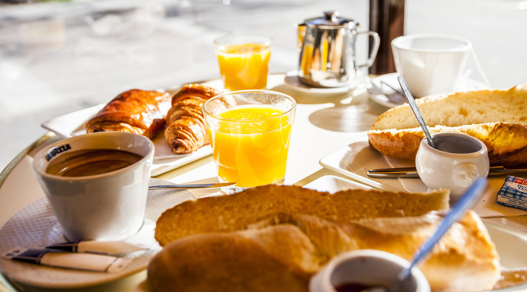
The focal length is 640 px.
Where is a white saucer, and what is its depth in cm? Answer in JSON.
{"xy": [396, 85], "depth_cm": 79.6}
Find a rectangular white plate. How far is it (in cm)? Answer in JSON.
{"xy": [161, 145], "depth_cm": 67.1}
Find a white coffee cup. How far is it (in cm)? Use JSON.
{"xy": [98, 191], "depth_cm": 46.4}
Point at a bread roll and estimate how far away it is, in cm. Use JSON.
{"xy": [288, 204], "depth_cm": 47.3}
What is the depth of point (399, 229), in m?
0.431
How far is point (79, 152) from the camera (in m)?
0.508
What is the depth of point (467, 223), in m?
0.428
